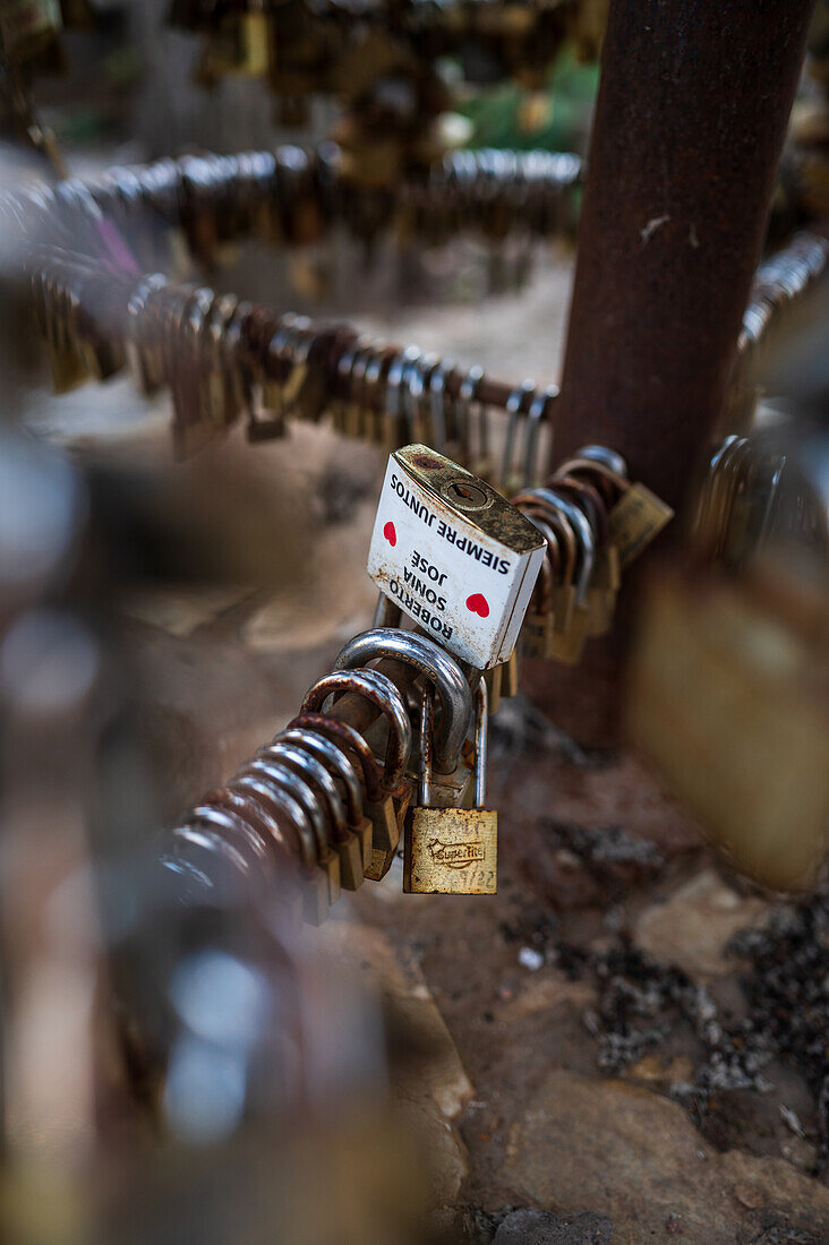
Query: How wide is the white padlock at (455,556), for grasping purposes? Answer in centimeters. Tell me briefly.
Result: I'd put it at 4 centimeters.
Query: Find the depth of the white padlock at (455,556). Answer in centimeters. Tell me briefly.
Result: Close to 28 centimeters.
